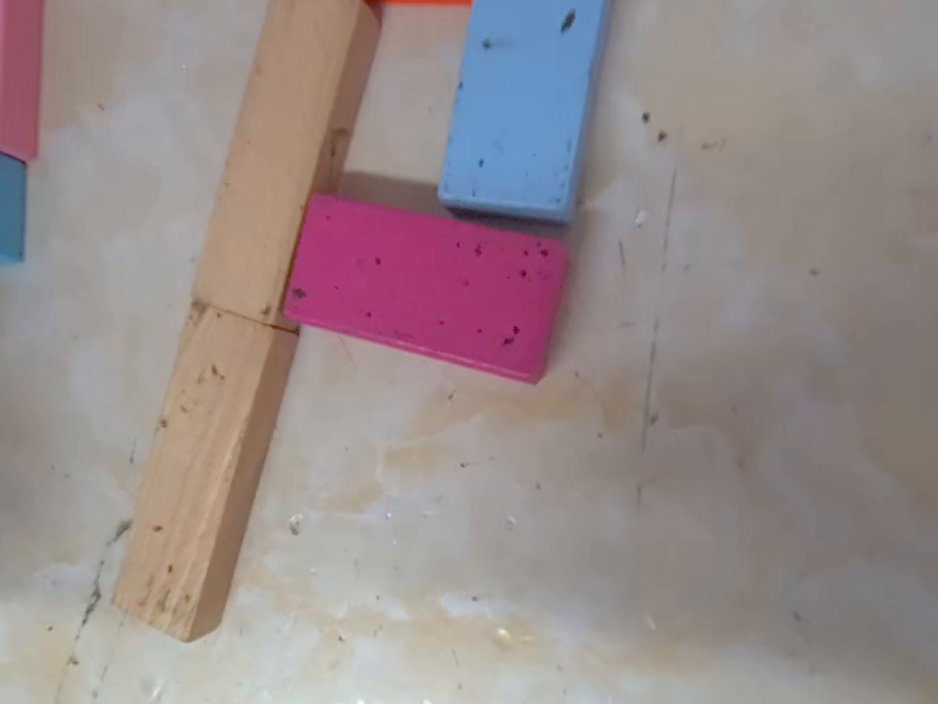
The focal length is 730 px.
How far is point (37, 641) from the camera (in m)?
0.21
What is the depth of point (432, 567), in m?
0.17
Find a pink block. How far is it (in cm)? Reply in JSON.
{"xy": [427, 283], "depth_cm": 16.0}
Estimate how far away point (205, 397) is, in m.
0.18
